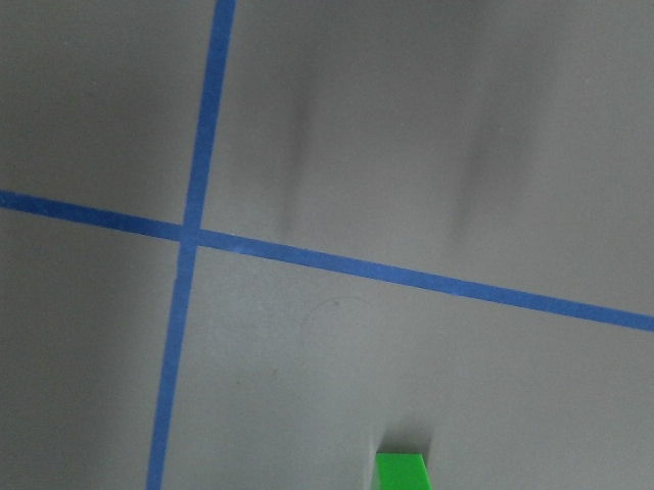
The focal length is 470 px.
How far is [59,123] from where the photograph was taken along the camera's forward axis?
24.9 centimetres

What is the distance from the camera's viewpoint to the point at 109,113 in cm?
24.8

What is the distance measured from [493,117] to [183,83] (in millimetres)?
166

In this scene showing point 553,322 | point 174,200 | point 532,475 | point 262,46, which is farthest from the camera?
point 532,475

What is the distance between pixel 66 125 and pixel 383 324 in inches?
8.26

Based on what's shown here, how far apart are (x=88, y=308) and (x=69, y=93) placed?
122 millimetres

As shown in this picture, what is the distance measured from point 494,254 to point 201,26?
205 mm

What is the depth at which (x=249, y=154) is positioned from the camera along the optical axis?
258 mm

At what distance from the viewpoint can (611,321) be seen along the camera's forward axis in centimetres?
29.7

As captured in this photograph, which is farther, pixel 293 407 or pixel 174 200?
pixel 293 407

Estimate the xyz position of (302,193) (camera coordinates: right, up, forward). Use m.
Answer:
(-0.014, 0.028, 0.265)

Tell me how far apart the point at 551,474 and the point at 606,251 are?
163mm

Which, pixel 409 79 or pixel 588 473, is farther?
pixel 588 473

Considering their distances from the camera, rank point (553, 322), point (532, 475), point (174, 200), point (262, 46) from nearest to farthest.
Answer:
point (262, 46), point (174, 200), point (553, 322), point (532, 475)

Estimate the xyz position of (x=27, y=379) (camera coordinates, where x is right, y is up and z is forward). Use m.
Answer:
(-0.186, -0.084, 0.290)

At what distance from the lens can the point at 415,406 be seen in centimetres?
30.9

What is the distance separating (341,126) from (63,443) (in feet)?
0.877

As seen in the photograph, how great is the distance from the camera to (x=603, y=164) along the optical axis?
0.877ft

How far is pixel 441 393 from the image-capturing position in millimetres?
307

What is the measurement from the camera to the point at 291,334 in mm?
290

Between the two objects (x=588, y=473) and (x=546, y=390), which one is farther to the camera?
(x=588, y=473)

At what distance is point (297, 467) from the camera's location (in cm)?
31.8

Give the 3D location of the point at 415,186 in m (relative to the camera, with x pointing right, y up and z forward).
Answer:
(0.049, 0.032, 0.267)
